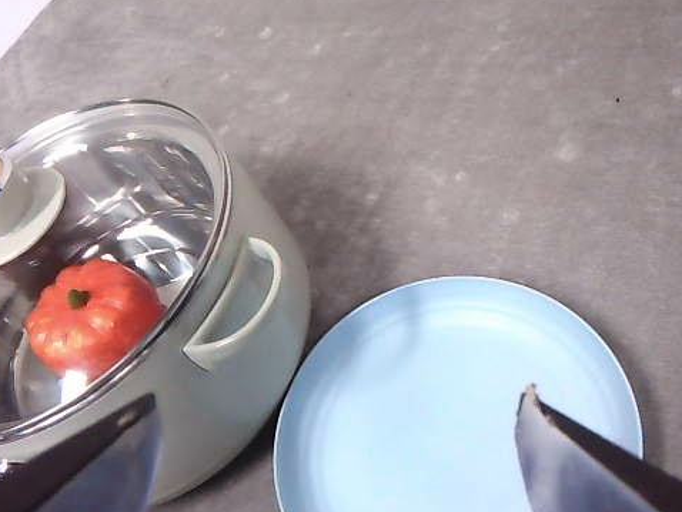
Point (146, 287) and point (411, 17): which of them is farther from the lens?
Answer:
point (411, 17)
Would you say the blue plate at (448, 447) sits under 50 cm away from the camera? Reply YES or NO.
Answer:
YES
Depth estimate for point (358, 290), please. (in cm) Round it. Number only.
Answer:
45
I want to know how far point (104, 311) is from the camera. (in cm) Round it. Number only.
Answer:
38
Could you work out the distance between point (471, 237) and point (146, 287) (cm)? Round it. Number only.
Answer:
22
please estimate depth for point (471, 237)
(in cm) Round it. Number only.
Answer:
45
